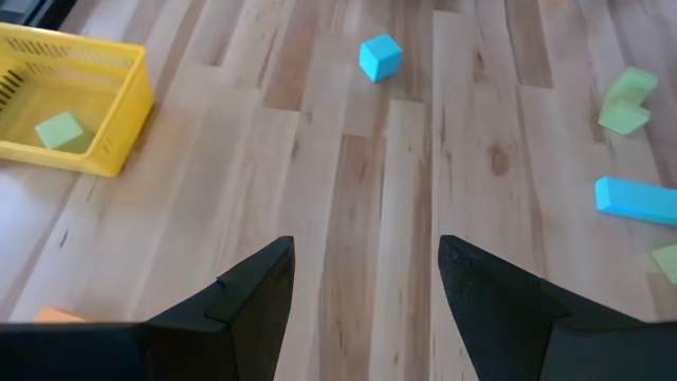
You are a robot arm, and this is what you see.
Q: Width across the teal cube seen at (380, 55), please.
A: around 4.7 cm
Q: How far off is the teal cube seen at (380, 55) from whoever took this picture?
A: around 34.1 cm
